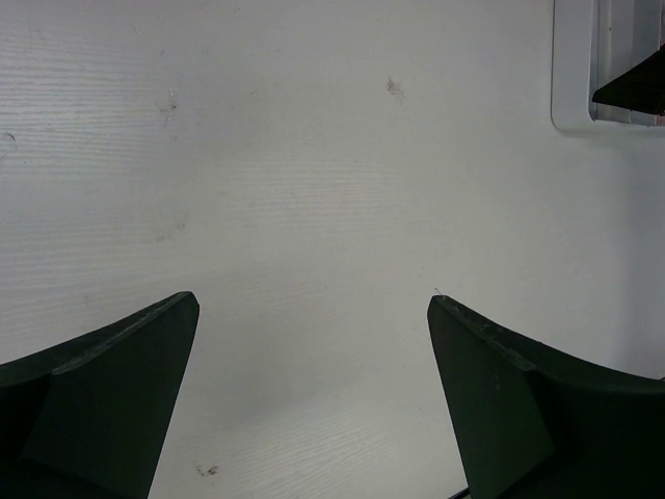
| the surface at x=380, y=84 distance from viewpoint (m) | 0.356 |
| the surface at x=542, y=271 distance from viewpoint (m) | 0.494 |
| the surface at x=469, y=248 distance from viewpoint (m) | 0.428 |
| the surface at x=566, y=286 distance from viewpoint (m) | 0.522 |
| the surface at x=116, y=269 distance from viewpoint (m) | 0.269 |
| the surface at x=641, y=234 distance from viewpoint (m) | 0.603 |
